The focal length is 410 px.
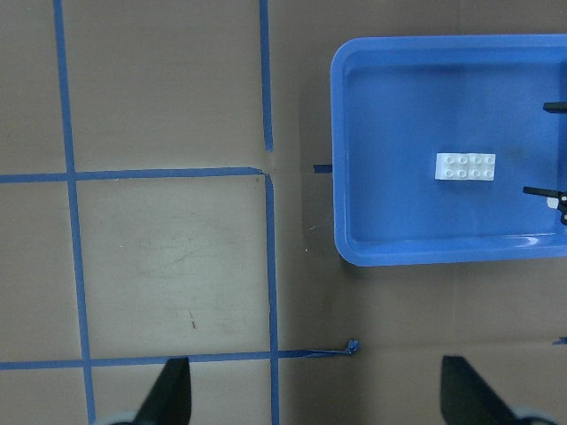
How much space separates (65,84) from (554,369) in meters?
0.727

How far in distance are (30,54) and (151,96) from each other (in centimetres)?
14.7

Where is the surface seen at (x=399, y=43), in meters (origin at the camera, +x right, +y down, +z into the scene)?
(0.128, -0.193, 0.465)

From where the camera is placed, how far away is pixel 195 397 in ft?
1.757

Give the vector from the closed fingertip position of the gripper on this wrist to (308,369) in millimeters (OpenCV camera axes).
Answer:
(18, 146, 378)

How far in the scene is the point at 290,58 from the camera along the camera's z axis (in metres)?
0.494

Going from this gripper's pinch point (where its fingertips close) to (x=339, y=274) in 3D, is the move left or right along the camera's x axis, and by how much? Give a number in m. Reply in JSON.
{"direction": "right", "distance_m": 0.057}

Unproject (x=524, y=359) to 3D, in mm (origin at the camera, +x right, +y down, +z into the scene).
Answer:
(321, 195, 550)

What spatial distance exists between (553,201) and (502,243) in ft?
0.289

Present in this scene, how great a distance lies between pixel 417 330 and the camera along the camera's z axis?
539 millimetres

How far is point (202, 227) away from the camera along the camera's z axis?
512 millimetres

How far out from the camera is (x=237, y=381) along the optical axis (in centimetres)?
53.6

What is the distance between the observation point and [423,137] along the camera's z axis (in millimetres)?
511

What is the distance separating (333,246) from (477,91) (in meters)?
0.261

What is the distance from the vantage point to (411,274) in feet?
1.740

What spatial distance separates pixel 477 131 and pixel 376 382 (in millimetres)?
350

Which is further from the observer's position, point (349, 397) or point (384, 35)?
point (349, 397)

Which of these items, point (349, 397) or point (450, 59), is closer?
point (450, 59)

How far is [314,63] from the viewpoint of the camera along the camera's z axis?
1.627 ft

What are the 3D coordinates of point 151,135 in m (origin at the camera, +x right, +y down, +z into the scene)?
(-0.162, -0.095, 0.498)

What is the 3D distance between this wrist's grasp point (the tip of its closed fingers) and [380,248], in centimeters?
36.8

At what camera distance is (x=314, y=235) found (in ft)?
1.703

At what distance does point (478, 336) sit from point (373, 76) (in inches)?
14.36

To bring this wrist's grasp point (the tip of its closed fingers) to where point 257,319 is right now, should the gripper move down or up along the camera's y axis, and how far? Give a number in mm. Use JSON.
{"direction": "down", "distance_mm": 78}
